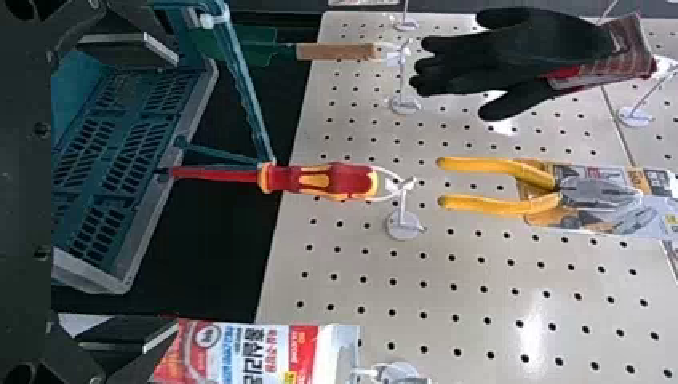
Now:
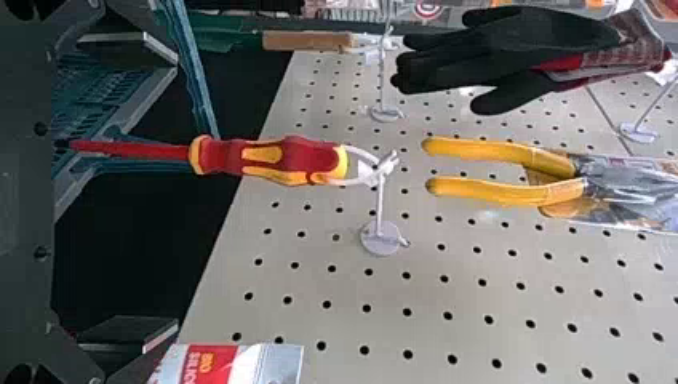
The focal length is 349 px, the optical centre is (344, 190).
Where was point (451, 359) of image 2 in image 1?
[455, 318]
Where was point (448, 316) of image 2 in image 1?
[454, 286]
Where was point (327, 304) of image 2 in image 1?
[363, 279]
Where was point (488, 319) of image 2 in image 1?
[483, 288]
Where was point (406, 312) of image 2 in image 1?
[423, 284]
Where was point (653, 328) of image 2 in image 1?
[608, 293]
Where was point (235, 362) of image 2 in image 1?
[318, 336]
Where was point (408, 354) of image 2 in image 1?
[423, 315]
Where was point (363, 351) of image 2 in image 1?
[391, 313]
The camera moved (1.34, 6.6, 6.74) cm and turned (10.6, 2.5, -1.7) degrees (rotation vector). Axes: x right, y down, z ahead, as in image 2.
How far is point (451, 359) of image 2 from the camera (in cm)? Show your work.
Same point in image 1: (455, 318)
Lens distortion: small
Without the rotation = (455, 318) rotated by (-10.6, -2.5, 1.7) degrees = (443, 399)
Parallax in y = 399 − 359 = 40 px
Pixels from centre = 399 − 190 = 209 px
Depth = (focal length × move down − pixels from centre × move ahead) / parallax = (349 × 6.6 − 209 × 6.74) / 40 = (2303.4 − 1408.66) / 40 = 894.74 / 40 = 22.4 cm
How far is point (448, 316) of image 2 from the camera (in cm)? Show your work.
Same point in image 1: (454, 286)
Lens distortion: small
Without the rotation = (454, 286) rotated by (-10.6, -2.5, 1.7) degrees = (441, 362)
Parallax in y = 362 − 316 = 46 px
Pixels from centre = 362 − 190 = 172 px
Depth = (focal length × move down − pixels from centre × move ahead) / parallax = (349 × 6.6 − 172 × 6.74) / 46 = (2303.4 − 1159.28) / 46 = 1144.12 / 46 = 24.9 cm
